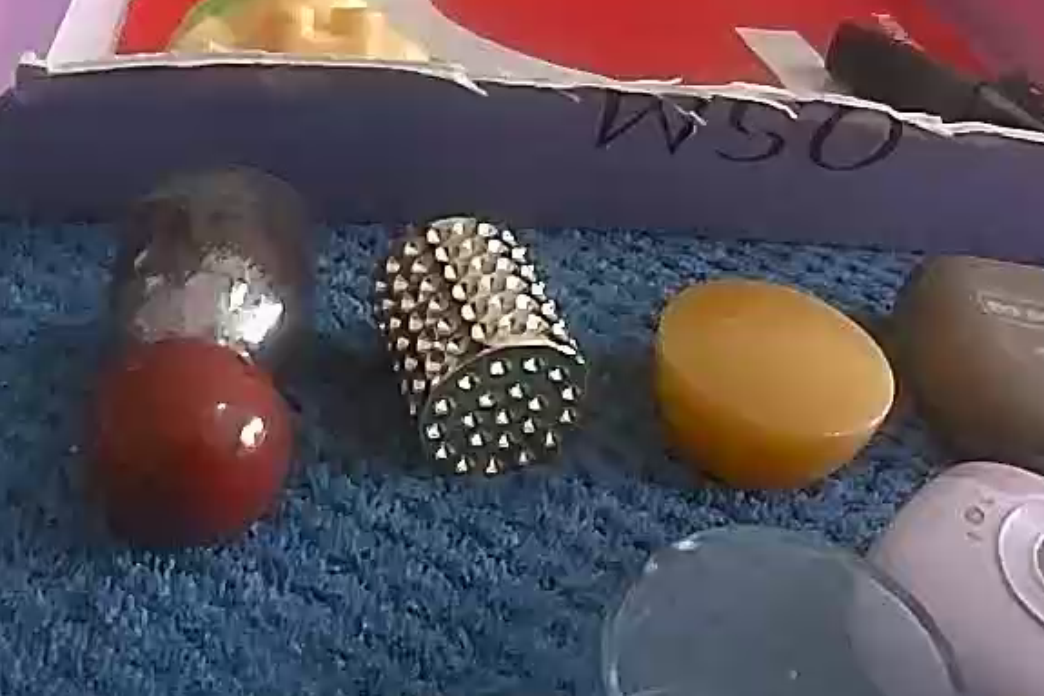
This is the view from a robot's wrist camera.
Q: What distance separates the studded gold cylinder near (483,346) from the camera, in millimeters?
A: 149 millimeters.
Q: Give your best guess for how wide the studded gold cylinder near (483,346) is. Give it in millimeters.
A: 24 millimeters.
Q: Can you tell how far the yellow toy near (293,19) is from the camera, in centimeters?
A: 17.1 centimeters.
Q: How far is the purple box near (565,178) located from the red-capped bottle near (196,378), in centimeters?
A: 8.7 centimeters.
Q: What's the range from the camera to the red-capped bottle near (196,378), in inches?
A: 5.2 inches.
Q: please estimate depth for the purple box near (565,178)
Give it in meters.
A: 0.196 meters.
